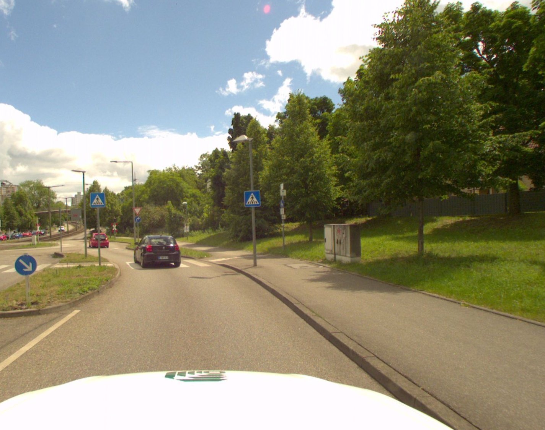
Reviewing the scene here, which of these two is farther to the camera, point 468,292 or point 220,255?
point 220,255

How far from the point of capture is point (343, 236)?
45.3ft

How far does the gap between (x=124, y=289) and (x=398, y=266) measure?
297 inches

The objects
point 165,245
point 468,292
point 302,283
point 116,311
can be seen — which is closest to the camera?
point 116,311

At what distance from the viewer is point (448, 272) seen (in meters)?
9.10

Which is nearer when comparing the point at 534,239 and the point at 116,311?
the point at 116,311

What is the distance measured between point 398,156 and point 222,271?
22.7ft

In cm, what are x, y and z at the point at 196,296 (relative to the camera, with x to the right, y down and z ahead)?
(-185, 191, 862)

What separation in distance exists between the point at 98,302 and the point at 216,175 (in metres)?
25.4

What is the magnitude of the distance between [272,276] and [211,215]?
3390cm

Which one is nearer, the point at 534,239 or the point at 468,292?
the point at 468,292

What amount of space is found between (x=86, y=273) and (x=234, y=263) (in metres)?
6.31

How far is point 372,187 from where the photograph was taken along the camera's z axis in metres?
12.4

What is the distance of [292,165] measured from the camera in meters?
20.3

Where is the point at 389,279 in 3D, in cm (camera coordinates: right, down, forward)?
(261, 152, 949)

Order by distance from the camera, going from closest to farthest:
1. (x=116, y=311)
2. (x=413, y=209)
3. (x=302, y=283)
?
(x=116, y=311) < (x=302, y=283) < (x=413, y=209)

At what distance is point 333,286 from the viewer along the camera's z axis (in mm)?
9111

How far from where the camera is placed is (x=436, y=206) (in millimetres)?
38254

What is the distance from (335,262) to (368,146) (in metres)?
4.05

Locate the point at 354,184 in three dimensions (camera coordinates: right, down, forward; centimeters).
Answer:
(236, -92, 1229)

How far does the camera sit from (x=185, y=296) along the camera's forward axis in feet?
27.8

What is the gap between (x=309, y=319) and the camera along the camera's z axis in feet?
20.8

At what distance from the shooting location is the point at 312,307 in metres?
6.93
